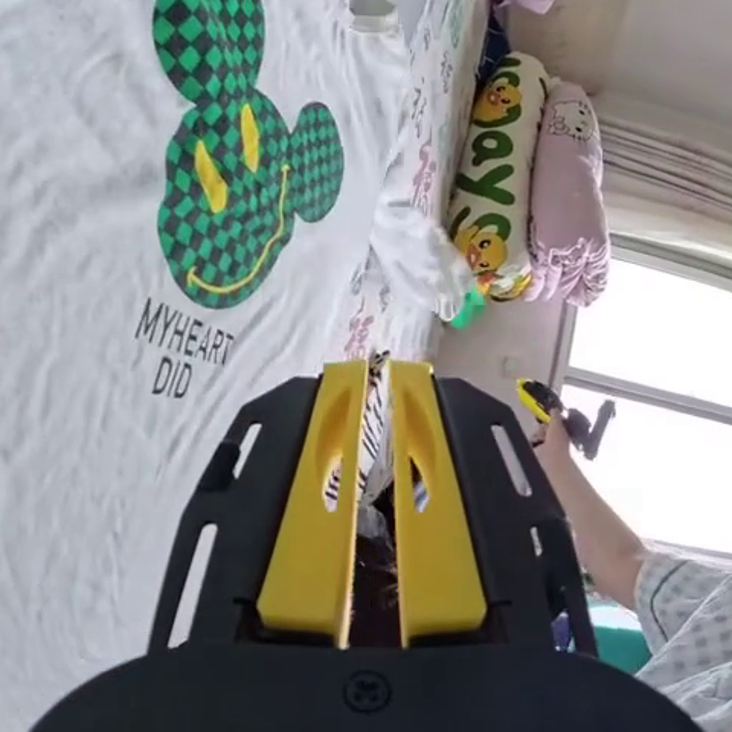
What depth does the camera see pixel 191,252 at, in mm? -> 253 mm
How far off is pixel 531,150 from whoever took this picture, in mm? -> 1225 mm
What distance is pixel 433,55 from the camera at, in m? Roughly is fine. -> 0.72 m
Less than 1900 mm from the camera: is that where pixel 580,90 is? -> yes
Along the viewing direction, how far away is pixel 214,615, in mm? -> 61 mm
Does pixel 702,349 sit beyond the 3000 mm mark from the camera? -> no
